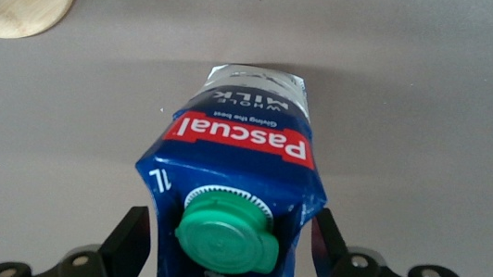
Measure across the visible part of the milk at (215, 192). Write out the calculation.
Actual size ≈ 5.9 cm
Endpoints: (152, 197), (322, 186)
Size in the image = √((322 − 152)² + (197 − 186)²) = 170 px
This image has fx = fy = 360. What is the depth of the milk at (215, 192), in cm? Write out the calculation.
Depth = focal length × actual size / size in the image = 360 × 5.9 / 170 = 12.5 cm
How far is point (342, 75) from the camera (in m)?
0.294
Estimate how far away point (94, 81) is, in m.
0.305
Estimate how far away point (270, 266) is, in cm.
12.1
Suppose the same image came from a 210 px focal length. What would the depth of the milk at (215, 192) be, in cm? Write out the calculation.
Depth = focal length × actual size / size in the image = 210 × 5.9 / 170 = 7.3 cm
